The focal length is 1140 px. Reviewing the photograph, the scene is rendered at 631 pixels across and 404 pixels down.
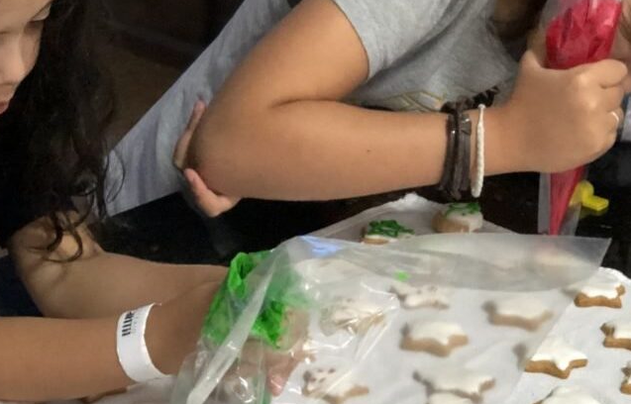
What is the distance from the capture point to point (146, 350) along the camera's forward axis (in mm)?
782

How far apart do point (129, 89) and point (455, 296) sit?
2.35m

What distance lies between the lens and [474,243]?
0.73 m

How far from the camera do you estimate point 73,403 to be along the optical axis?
2.69ft

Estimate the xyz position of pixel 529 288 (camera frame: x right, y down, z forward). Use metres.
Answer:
(0.13, 0.05, 0.72)

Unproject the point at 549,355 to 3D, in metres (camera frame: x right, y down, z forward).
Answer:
(0.18, 0.12, 0.88)

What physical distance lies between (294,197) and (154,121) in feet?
0.93

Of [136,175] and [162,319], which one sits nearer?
[162,319]

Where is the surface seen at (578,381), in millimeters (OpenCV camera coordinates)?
(197, 135, 865)

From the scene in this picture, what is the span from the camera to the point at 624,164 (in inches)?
48.6

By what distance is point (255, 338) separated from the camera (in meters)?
0.68

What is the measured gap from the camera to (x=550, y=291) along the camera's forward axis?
73 cm

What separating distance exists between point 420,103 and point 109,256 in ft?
1.08

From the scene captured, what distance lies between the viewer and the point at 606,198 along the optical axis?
115 cm

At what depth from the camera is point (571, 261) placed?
28.5 inches

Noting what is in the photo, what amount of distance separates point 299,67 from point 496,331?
0.30m

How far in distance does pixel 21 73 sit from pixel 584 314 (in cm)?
49

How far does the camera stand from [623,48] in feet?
3.15

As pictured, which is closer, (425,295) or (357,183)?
(425,295)

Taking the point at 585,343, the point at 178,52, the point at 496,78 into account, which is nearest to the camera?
the point at 585,343

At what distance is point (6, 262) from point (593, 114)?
0.55m

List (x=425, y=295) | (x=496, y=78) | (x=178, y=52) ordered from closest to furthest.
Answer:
(x=425, y=295) → (x=496, y=78) → (x=178, y=52)

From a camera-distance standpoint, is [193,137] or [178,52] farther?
[178,52]
